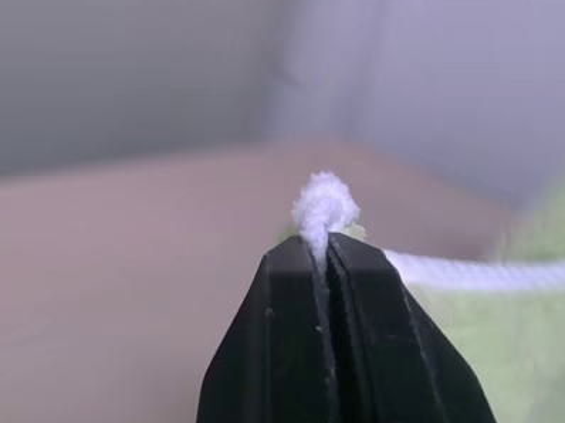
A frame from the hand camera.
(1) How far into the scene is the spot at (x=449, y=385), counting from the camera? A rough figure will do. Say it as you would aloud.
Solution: six centimetres
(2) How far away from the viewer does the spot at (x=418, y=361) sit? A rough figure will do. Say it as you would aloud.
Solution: seven centimetres
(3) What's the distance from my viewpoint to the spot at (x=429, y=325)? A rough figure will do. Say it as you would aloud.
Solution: seven centimetres
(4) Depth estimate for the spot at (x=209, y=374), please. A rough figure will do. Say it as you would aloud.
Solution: seven centimetres
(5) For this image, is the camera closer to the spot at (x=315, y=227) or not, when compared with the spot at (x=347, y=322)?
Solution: no
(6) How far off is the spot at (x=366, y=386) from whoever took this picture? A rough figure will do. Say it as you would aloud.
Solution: six centimetres
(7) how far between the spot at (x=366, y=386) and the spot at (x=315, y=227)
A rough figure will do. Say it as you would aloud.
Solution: four centimetres
